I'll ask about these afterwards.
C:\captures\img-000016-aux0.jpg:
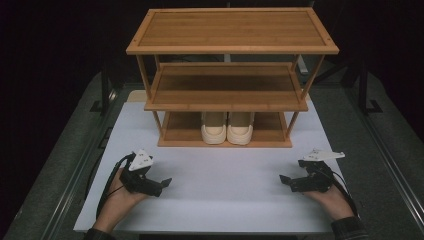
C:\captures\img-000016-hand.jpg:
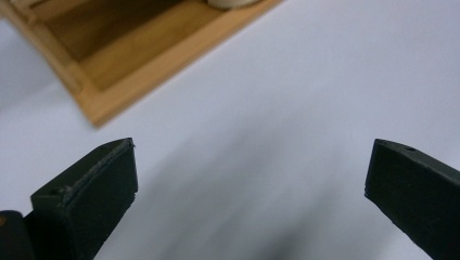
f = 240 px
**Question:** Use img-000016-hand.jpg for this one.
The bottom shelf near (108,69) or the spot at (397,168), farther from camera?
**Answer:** the bottom shelf near (108,69)

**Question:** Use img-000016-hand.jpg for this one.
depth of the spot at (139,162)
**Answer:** about 6.4 inches

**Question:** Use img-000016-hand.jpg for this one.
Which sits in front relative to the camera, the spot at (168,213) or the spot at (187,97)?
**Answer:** the spot at (168,213)

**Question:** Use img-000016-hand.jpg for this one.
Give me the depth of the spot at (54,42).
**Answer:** about 8.9 inches

